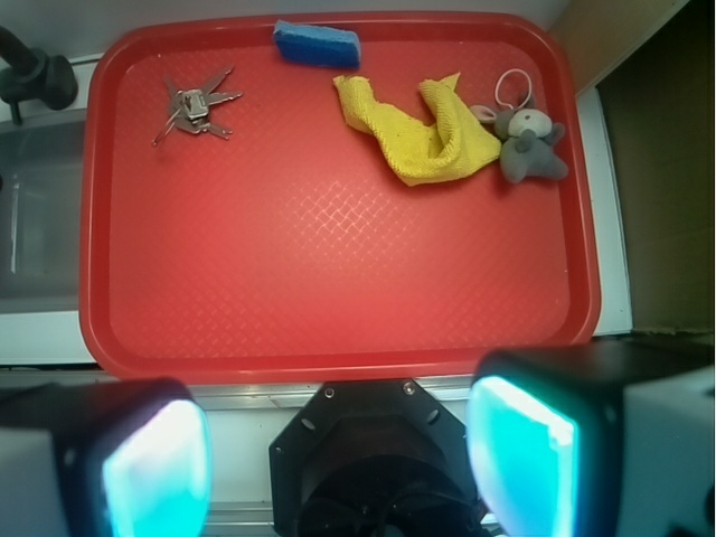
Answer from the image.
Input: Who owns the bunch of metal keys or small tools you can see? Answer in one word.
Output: Unknown
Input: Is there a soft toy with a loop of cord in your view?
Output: Yes, there is.
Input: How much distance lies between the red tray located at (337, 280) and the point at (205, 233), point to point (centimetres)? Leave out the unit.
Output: 11.5
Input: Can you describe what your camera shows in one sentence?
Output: My camera looks down at a red tray holding a bunch of small metal pieces, a blue sponge, a crumpled yellow cloth and a small grey plush toy, with gripper fingers glowing cyan at the bottom.
